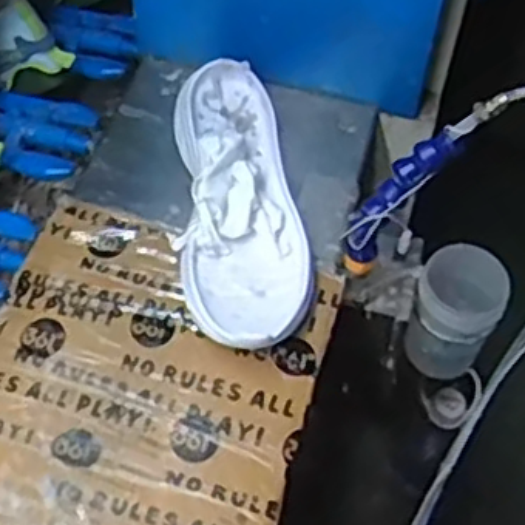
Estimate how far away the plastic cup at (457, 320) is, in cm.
78.9
